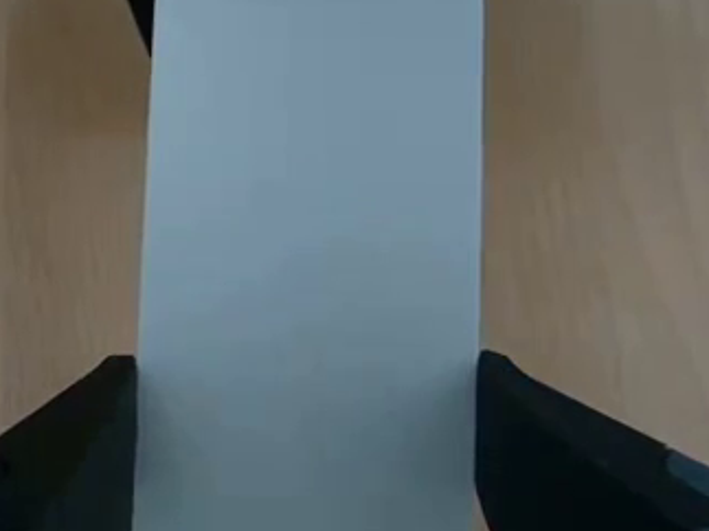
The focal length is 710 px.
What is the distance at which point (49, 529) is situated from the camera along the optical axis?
0.198 feet

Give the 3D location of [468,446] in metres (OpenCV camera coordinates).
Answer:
(0.015, 0.024, 0.101)

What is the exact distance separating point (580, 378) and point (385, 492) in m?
0.067

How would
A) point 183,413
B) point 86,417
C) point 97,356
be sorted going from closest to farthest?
point 86,417
point 183,413
point 97,356

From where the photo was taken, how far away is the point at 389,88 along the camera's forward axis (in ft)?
0.355

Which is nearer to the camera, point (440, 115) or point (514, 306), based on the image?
point (440, 115)

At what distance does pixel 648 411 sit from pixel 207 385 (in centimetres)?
9.6

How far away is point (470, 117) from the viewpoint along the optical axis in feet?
0.360

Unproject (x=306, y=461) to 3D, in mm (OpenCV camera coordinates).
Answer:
(-7, 27, 101)

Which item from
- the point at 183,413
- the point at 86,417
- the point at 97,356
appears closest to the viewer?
the point at 86,417

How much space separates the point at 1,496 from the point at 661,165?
0.487 ft

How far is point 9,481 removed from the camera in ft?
0.204

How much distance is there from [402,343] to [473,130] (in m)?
0.033

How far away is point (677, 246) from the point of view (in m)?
0.162

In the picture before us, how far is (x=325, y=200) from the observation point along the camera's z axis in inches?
4.13

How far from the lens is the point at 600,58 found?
0.169 metres

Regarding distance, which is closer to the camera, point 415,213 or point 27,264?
point 415,213

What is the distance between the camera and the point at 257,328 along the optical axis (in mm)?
102

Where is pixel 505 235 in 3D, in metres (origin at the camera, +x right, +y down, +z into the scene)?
(0.031, -0.006, 0.159)

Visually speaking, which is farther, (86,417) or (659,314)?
(659,314)

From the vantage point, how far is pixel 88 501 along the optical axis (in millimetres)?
71

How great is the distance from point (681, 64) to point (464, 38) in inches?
3.23

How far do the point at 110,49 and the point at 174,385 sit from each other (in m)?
0.096
